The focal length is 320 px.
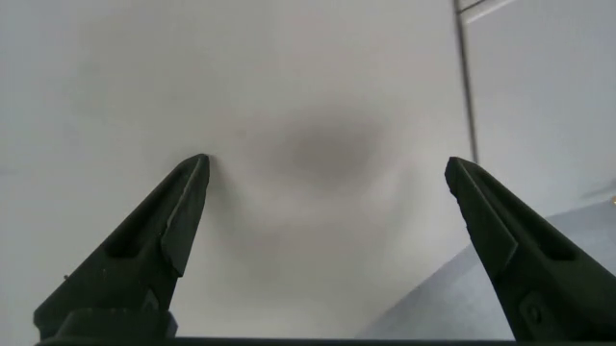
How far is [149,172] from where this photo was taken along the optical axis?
17.5 cm

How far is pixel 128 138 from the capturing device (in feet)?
0.53

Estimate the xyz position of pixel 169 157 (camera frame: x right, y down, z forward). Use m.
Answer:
(-0.076, -0.009, 0.175)

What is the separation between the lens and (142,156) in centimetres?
16.9

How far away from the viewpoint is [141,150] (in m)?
0.17

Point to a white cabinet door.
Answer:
[289, 58]

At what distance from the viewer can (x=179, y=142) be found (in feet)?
0.55

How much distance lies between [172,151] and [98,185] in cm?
4.2

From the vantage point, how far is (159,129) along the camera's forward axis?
15.9 cm

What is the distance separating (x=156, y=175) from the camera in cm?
17.7

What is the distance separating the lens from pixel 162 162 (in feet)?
0.58

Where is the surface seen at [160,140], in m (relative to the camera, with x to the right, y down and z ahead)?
(-0.078, -0.017, 0.166)
